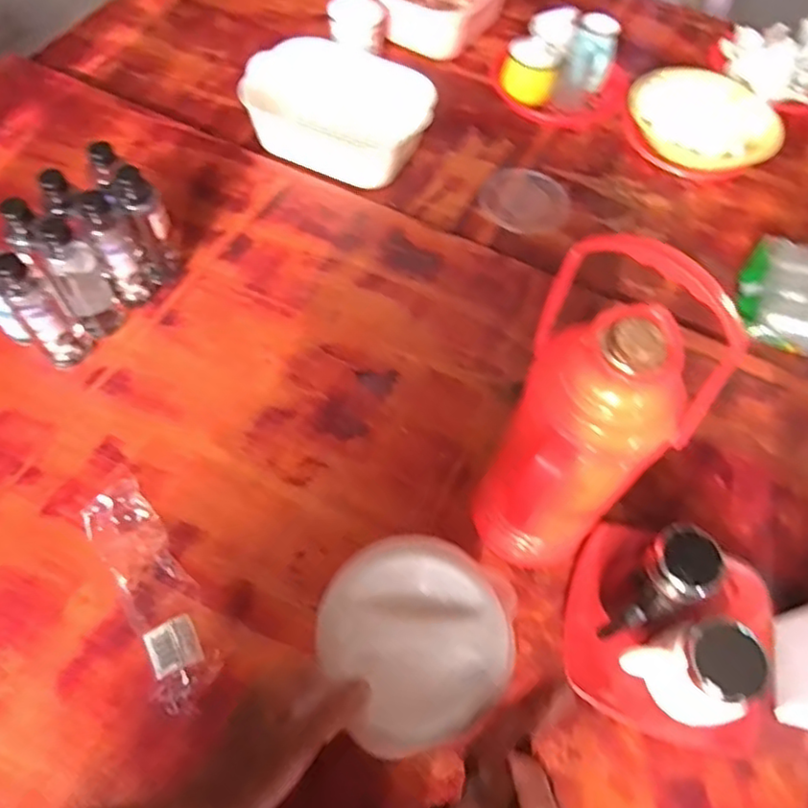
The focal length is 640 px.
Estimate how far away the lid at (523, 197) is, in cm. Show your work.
Edge pixels: (477, 201), (570, 201)
True size ≈ 15.5 cm
Size in pixels = 570 - 477 = 93 px
Depth = focal length × true size / size in pixels = 640 × 15.5 / 93 = 106.7 cm
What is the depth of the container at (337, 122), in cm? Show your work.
Edge pixels: (242, 74), (418, 143)
True size ≈ 31.5 cm
Size in pixels = √((418 - 242)² + (143 - 74)²) = 189 px
Depth = focal length × true size / size in pixels = 640 × 31.5 / 189 = 106.7 cm
